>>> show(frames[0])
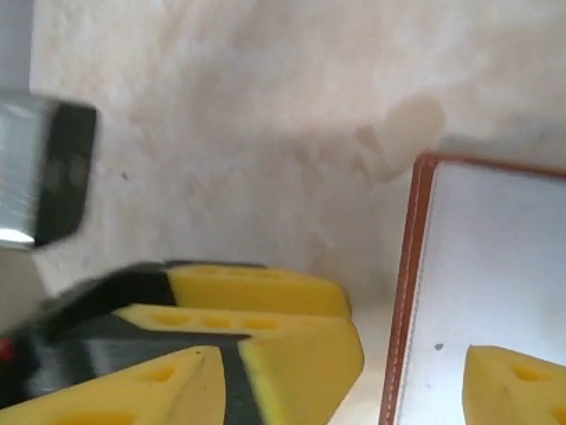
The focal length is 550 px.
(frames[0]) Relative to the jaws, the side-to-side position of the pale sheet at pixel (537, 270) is 52 mm to the right.
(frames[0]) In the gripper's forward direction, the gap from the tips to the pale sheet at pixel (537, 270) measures 50 mm.
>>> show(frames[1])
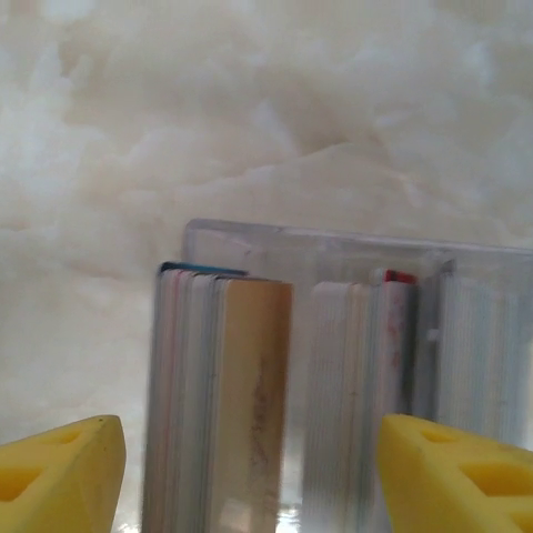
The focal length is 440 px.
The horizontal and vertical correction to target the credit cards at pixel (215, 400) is 8 mm to the left and 4 mm up.
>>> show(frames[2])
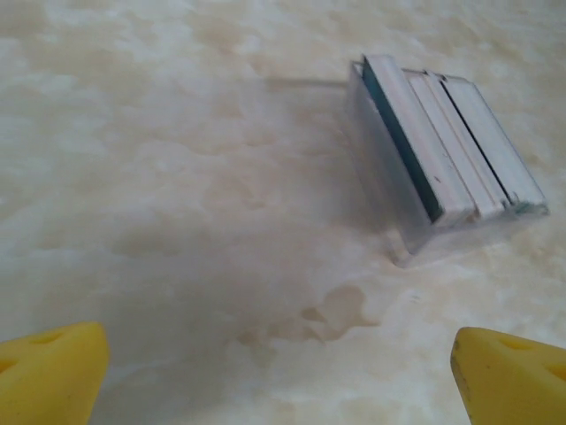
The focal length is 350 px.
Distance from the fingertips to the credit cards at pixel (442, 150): 109 mm.
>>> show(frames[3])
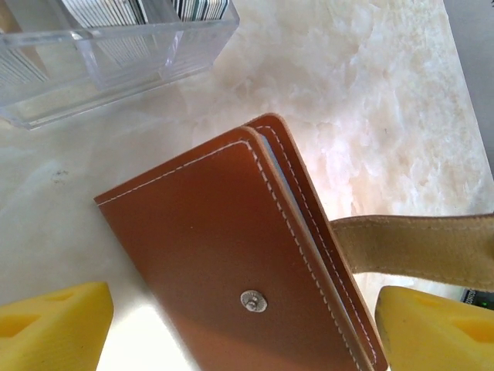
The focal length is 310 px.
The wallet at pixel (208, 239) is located 21 mm from the end effector's fingertips.
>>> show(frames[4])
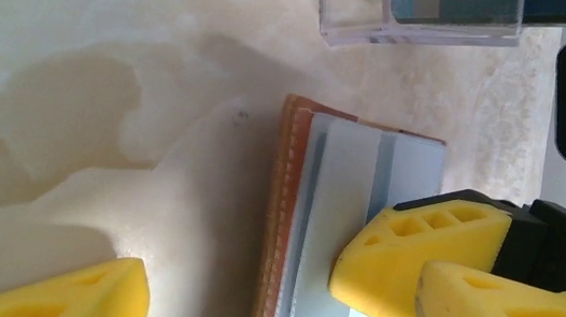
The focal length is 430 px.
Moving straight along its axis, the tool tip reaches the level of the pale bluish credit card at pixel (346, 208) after 40 mm.
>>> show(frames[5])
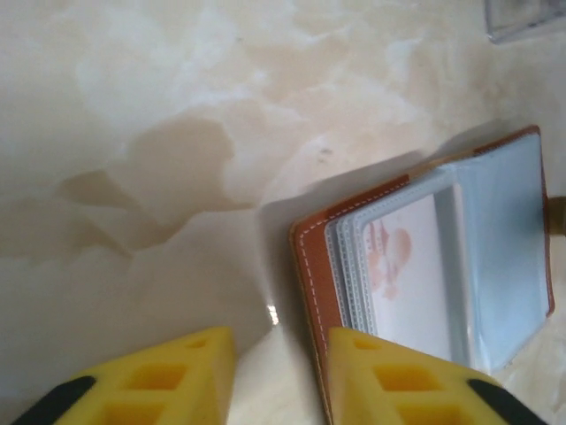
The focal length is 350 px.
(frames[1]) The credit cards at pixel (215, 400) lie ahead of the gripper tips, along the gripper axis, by 6 mm.
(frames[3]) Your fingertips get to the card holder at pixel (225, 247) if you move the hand 6 mm to the left, 16 mm up and 5 mm forward.
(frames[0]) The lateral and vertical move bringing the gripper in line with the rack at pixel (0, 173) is 91 mm to the left and 8 mm up.
